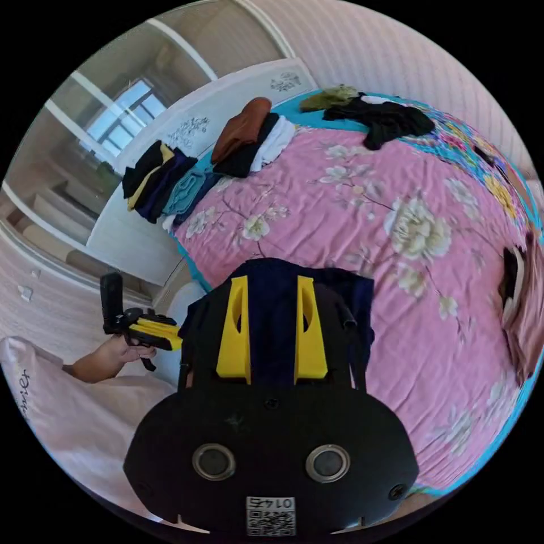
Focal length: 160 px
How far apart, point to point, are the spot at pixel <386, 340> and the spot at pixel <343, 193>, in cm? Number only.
32.4
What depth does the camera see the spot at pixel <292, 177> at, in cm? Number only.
39.8
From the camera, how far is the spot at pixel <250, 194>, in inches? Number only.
17.1
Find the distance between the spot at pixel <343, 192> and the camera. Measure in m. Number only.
0.326
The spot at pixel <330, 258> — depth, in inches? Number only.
11.2
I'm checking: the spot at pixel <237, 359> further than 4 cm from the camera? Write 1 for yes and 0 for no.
1
